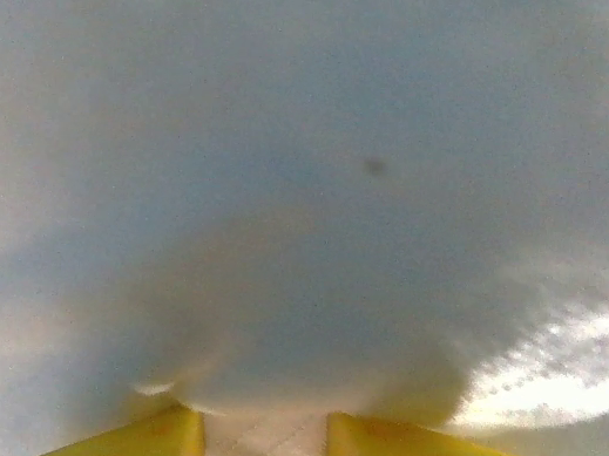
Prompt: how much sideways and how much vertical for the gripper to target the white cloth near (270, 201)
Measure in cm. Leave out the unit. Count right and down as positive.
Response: [0.0, -4.9]

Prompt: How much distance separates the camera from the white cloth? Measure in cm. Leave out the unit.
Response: 7.0

